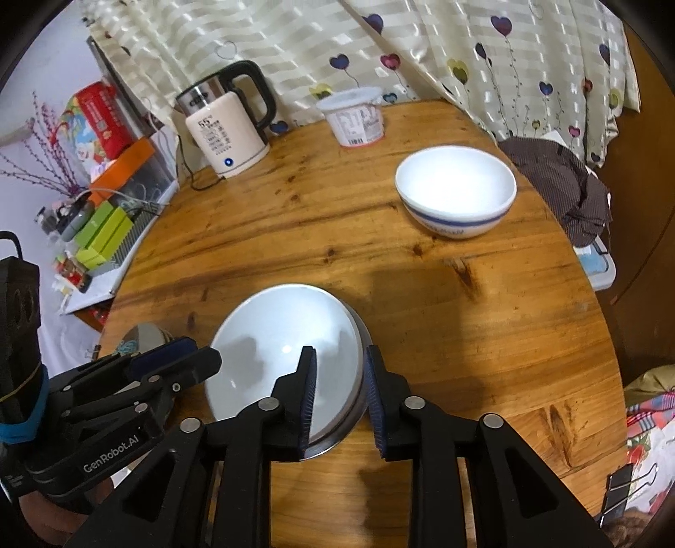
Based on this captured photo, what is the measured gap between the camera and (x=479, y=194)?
0.22 meters

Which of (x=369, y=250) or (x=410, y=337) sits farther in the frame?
(x=369, y=250)

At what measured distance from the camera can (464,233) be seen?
191 millimetres

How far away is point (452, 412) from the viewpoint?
0.502 feet

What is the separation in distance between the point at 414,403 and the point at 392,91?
70.9 cm

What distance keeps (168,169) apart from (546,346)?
3.442 ft

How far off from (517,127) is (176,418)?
3.312 feet

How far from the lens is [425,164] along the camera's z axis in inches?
9.02

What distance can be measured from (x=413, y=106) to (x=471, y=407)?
0.60m

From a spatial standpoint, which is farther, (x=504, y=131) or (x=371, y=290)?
(x=504, y=131)

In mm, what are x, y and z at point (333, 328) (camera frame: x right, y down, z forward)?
(-2, 27, 167)

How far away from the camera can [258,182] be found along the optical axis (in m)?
0.44

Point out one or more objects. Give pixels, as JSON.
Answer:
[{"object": "blue band", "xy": [455, 223]}]

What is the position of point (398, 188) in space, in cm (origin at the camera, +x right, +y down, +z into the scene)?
(5.2, -8.4, 20.7)

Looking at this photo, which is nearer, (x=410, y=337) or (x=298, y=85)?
(x=410, y=337)

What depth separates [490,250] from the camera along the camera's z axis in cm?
21.4

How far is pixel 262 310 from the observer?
18.4cm

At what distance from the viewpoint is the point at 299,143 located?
0.50 metres
